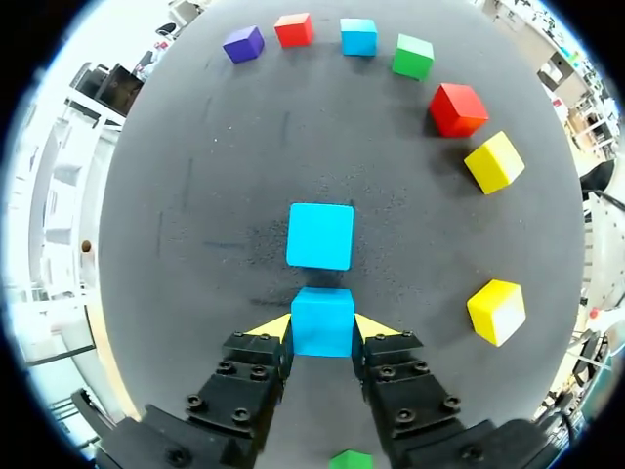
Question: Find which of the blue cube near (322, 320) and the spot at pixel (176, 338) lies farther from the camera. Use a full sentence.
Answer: Given the blue cube near (322, 320) and the spot at pixel (176, 338), the farther one from the lens is the spot at pixel (176, 338).

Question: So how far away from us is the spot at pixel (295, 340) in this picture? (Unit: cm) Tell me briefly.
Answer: The depth of the spot at pixel (295, 340) is 9.6 cm.

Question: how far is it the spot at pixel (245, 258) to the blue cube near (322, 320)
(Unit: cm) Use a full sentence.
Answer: The distance separating the spot at pixel (245, 258) and the blue cube near (322, 320) is roughly 7.0 cm.

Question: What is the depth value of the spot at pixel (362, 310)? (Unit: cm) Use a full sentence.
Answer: The z-distance from the camera to the spot at pixel (362, 310) is 12.3 cm.

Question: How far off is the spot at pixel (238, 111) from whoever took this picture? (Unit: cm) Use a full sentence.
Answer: Seen from the camera, the spot at pixel (238, 111) lies at a depth of 14.0 cm.

